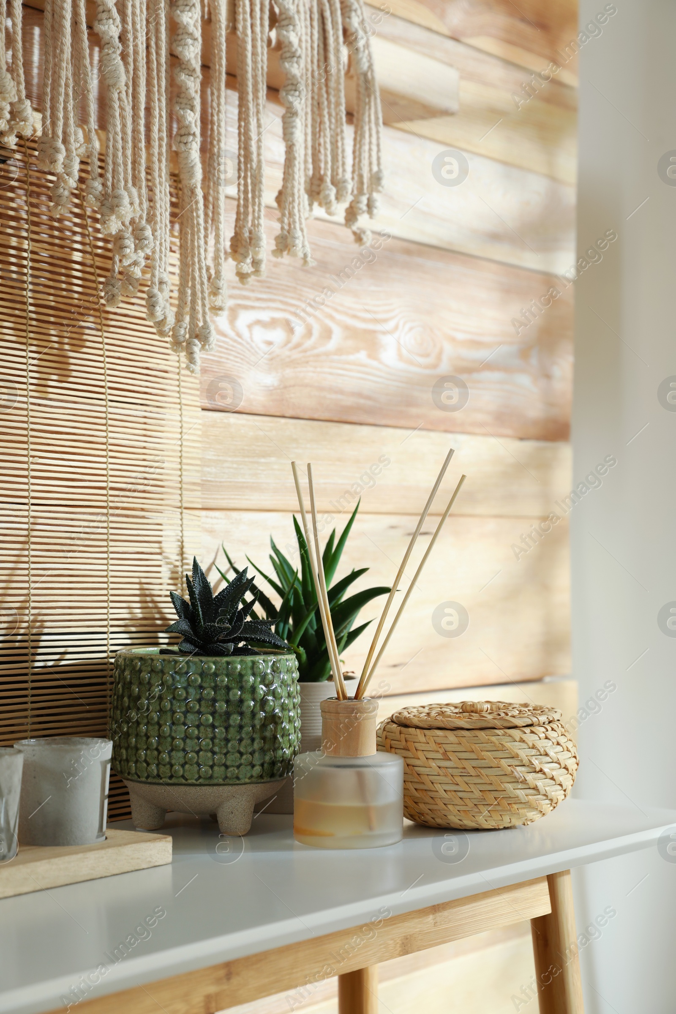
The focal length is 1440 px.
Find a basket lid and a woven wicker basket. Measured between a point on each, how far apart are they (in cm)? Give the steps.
Basket lid: at (478, 715), depth ≈ 97.8 cm
Woven wicker basket: at (481, 761), depth ≈ 90.9 cm
Difference across the image ≈ 2.0 cm
Depth difference = 97.8 - 90.9 = 6.9 cm
Straight-line distance = sqrt(difference across the image^2 + depth difference^2) = sqrt(2.0^2 + 6.9^2) = 7.2 cm
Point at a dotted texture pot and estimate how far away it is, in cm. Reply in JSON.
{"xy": [204, 717], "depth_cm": 88.2}
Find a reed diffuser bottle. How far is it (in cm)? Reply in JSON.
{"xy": [349, 726], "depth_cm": 90.1}
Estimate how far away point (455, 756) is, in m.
0.914
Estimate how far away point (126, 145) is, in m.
0.928
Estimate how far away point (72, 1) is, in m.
0.922
